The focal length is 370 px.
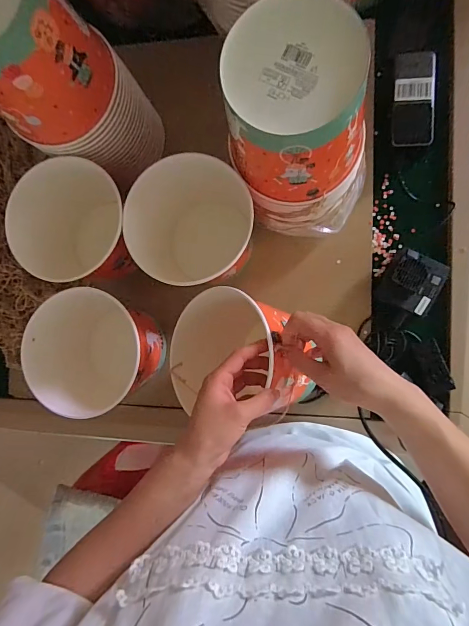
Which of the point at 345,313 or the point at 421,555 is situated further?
the point at 345,313

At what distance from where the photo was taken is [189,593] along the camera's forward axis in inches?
9.12

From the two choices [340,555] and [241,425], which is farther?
[241,425]

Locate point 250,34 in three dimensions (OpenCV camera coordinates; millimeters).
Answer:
(15, -251, 337)

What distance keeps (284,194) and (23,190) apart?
35.7 cm

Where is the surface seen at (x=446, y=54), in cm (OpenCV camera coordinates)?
(31.1, -37.7, 53.6)

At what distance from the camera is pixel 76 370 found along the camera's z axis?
0.58 m

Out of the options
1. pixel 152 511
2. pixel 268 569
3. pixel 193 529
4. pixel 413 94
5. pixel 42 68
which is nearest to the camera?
pixel 268 569

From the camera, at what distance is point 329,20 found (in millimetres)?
327

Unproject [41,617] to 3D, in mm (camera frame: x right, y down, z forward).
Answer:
(-147, 233, 284)

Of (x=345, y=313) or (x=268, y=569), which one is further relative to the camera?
(x=345, y=313)

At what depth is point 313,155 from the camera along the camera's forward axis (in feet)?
1.17

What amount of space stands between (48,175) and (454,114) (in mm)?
594

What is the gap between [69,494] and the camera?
892 mm

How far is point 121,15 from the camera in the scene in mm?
635

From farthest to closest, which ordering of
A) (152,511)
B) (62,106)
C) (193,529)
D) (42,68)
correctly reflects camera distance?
(62,106), (42,68), (152,511), (193,529)

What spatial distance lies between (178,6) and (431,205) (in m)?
0.52

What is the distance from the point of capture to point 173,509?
13.33 inches

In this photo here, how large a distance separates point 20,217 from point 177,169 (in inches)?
9.05

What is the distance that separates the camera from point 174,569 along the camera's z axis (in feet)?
0.84

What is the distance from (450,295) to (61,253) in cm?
59.2

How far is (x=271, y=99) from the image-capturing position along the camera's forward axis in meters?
0.34

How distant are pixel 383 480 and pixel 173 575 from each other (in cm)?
26.3
